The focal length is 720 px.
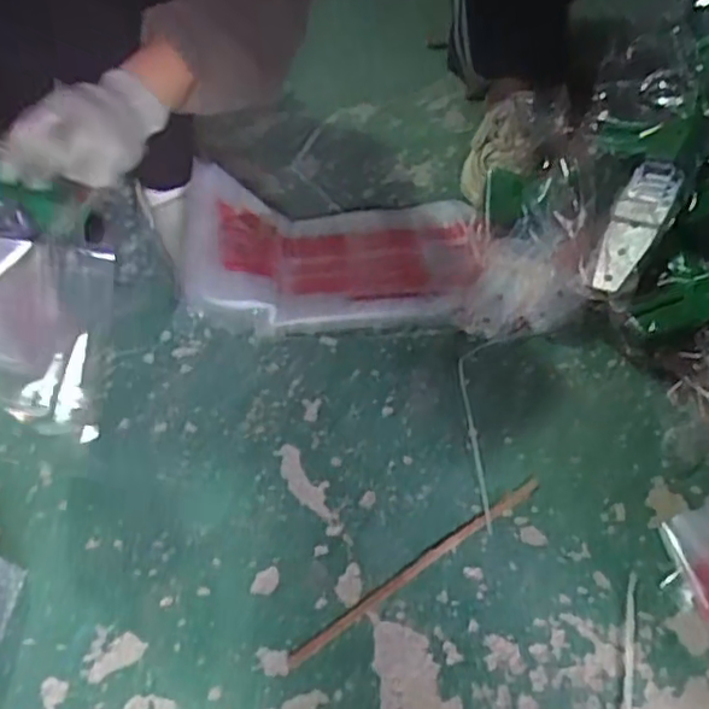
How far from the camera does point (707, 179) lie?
0.793 m

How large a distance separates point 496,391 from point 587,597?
9.28 inches

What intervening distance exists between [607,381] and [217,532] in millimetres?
436

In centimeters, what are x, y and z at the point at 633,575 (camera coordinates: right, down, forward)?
(24.0, 19.0, 62.1)

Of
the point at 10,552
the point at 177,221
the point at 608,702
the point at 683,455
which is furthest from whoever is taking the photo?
the point at 177,221

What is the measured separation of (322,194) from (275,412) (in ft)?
1.307

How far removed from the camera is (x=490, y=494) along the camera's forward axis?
0.672m

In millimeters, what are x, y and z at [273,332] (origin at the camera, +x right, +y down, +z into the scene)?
(-92, -25, 818)

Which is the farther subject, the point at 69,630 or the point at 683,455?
the point at 683,455

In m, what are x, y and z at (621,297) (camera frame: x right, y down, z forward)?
(0.289, -0.062, 0.783)

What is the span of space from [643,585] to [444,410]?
0.800 ft

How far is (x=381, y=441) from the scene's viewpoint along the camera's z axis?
71.8cm

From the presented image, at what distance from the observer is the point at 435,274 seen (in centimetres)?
87.5

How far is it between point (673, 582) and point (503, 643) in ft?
0.522

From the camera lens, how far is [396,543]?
642 mm

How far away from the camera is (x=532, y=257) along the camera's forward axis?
0.822 m

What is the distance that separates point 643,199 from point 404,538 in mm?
462

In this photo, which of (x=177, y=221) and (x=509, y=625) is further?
(x=177, y=221)

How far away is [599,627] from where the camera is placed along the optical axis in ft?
1.939

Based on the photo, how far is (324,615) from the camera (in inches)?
23.50

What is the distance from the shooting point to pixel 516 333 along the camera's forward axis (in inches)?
32.00

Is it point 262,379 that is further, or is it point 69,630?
point 262,379

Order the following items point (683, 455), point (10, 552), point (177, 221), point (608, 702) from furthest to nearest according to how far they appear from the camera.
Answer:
point (177, 221) → point (683, 455) → point (10, 552) → point (608, 702)
